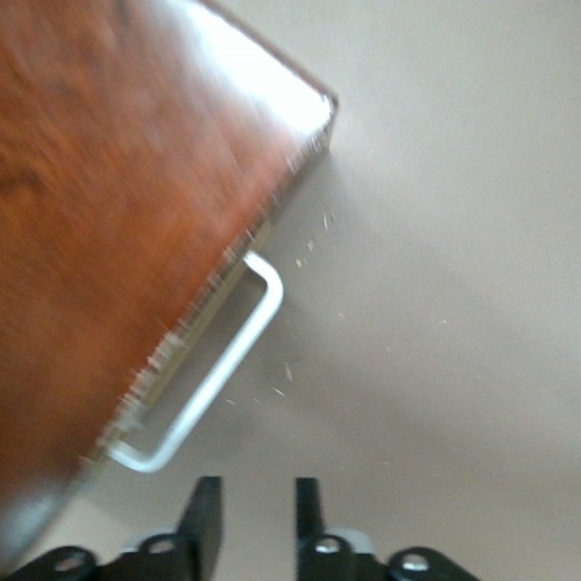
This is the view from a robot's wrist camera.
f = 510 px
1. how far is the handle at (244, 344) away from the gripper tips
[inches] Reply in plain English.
The handle at (244, 344) sits 12.3 in from the gripper's fingertips.
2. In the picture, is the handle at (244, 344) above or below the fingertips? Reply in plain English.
The handle at (244, 344) appears above the fingertips in the picture.
